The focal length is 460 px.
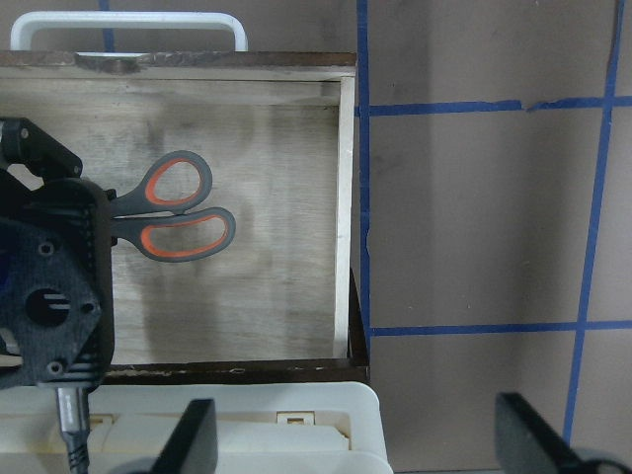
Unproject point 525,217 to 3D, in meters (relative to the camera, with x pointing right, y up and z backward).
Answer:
(0.216, 0.022, -0.474)

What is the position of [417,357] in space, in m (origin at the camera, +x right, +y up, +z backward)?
(0.113, -0.135, -0.520)

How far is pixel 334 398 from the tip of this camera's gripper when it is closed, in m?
0.13

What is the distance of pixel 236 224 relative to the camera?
36.7 centimetres

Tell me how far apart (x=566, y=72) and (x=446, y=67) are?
114mm

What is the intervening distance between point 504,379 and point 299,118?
383 mm

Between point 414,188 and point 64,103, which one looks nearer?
point 64,103

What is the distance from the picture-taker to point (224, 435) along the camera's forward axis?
26.0 cm

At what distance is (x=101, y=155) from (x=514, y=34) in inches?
15.08

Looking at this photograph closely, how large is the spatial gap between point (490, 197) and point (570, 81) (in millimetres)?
131

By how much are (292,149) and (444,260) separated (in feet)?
0.74

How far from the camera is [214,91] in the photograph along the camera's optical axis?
1.056 feet

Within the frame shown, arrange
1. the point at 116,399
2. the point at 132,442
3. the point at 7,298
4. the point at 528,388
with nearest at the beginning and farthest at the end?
the point at 7,298, the point at 132,442, the point at 116,399, the point at 528,388

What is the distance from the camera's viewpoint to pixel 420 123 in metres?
0.45

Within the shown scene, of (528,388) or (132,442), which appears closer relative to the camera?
(132,442)

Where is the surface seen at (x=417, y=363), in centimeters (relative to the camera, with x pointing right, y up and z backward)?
(11.4, -14.2, -52.2)

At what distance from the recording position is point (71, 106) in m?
0.35

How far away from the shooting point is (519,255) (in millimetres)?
485

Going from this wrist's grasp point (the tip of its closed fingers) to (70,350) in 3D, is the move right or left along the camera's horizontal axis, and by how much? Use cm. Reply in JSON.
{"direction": "left", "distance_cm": 11.5}

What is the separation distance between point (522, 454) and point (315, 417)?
167mm

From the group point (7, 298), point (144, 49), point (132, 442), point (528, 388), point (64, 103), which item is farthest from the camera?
point (528, 388)

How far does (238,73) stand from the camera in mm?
296

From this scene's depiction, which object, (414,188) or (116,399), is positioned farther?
(414,188)

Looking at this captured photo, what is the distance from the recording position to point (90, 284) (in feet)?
0.59

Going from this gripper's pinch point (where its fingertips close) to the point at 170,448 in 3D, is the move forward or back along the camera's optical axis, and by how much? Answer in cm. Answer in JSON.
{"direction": "back", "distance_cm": 4.5}

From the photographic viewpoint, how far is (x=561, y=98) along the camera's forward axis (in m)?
0.44

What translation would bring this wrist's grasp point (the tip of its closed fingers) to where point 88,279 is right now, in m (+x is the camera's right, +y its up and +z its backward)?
(-0.102, 0.041, -0.020)
